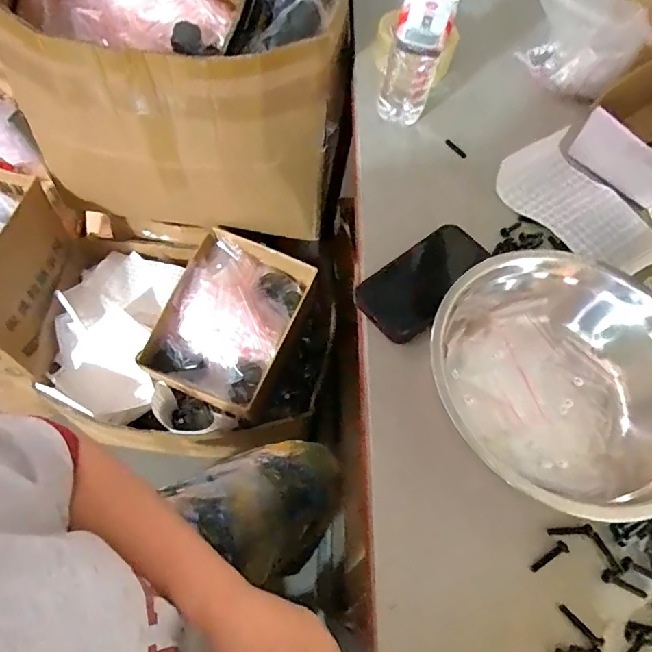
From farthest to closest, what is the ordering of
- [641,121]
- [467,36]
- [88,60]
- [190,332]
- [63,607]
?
[190,332], [467,36], [641,121], [88,60], [63,607]

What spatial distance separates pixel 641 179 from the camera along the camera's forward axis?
583mm

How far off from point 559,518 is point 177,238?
0.89 meters

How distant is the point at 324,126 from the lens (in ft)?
2.49

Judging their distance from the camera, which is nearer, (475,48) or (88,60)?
(88,60)

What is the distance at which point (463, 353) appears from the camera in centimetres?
48.8

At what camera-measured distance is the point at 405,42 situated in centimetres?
56.8

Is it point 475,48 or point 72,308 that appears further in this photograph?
point 72,308

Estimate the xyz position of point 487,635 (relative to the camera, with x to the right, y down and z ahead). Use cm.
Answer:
(14.3, 27.6, 40.0)

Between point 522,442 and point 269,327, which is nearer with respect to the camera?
point 522,442

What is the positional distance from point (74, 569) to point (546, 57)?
0.85 m

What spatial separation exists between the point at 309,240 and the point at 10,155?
1540 millimetres

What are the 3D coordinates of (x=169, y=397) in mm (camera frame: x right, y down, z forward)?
(-309, 143, 878)

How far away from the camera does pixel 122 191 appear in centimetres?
90.1

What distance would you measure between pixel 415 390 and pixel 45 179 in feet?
4.90

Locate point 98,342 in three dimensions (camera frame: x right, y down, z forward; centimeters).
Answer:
(-46.7, 3.5, 91.2)

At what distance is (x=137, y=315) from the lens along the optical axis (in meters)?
0.96

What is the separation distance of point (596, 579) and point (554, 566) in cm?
3.6

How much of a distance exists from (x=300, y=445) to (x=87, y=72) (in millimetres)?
599

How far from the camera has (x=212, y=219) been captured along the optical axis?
0.94 m

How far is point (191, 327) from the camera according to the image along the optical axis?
2.966 feet

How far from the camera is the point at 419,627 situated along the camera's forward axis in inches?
16.61

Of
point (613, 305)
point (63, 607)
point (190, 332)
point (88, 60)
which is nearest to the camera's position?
point (63, 607)
